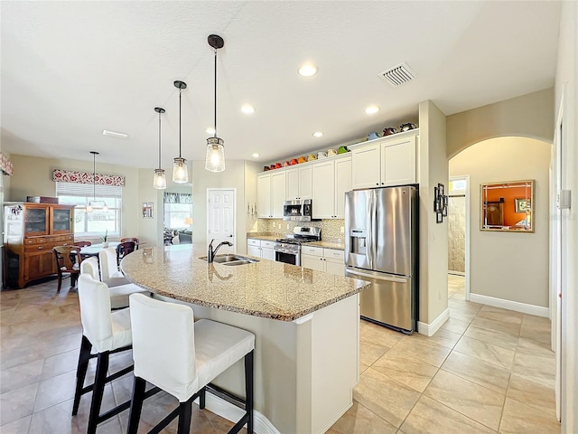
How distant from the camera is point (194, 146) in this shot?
15.2 feet

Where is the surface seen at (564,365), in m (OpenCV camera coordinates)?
(1.55, 0.83, 1.39)

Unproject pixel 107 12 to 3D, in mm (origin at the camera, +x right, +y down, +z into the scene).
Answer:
(-1134, -1281, 1551)

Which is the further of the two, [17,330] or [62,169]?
[62,169]

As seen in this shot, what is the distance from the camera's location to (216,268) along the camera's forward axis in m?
2.20

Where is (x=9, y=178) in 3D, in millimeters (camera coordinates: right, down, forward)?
(-5671, -779, 5023)

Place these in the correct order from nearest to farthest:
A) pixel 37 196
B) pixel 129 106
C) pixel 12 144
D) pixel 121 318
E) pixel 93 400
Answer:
pixel 93 400 → pixel 121 318 → pixel 129 106 → pixel 12 144 → pixel 37 196

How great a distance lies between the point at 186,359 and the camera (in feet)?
3.74

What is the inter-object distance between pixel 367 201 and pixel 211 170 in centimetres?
202

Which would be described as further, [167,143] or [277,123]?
[167,143]

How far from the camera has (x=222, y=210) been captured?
227 inches

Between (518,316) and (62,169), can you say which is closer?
(518,316)

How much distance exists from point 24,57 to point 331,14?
8.06 ft

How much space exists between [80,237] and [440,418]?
24.5 ft

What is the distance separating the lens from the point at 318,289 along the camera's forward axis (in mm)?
1568

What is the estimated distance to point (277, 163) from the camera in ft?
18.5

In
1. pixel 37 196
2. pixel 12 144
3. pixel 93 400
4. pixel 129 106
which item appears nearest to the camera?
pixel 93 400

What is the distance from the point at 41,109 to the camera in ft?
9.94

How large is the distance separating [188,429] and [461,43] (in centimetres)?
299

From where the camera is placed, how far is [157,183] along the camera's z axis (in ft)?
10.3

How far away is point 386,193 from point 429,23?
5.63 feet

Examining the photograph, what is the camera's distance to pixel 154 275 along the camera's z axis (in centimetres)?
188

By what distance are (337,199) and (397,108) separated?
5.36ft
